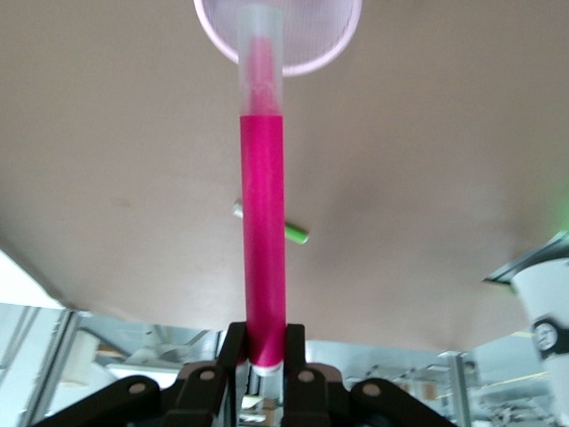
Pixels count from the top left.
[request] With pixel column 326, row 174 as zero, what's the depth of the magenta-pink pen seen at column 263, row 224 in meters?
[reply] -0.337 metres
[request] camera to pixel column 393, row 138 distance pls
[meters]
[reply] 0.414 metres
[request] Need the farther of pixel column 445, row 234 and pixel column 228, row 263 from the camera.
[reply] pixel column 228, row 263
